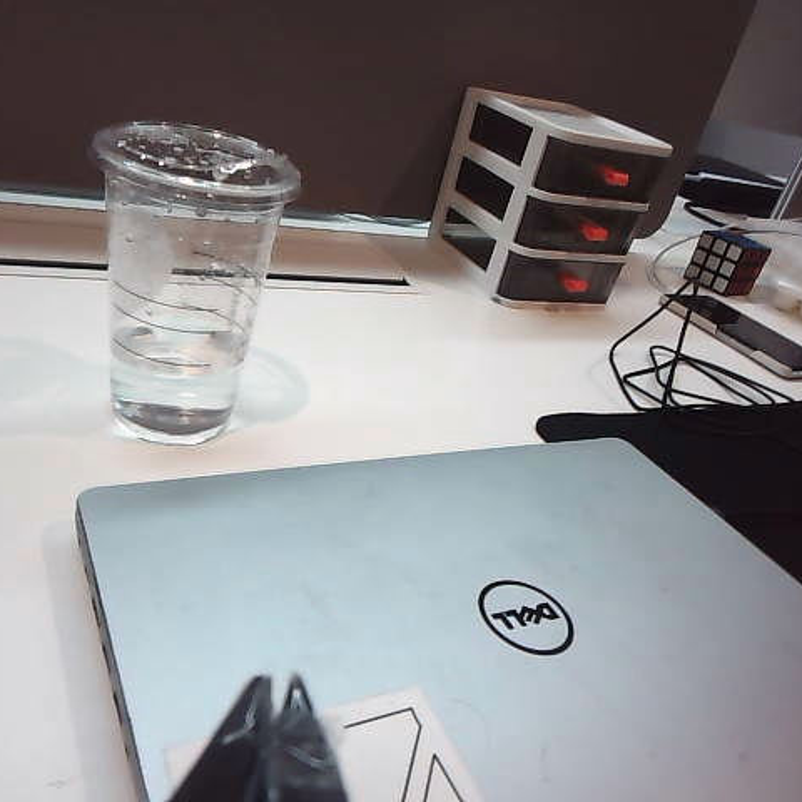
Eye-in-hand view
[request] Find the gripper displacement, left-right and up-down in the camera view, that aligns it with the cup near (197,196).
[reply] Move 58 millimeters left and 0 millimeters up.
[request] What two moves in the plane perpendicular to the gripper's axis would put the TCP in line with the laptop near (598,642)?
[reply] Go 108 millimeters right and 155 millimeters down.
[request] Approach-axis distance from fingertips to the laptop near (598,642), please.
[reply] Close to 159 millimeters.
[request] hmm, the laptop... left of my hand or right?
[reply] Right, judging by the image.
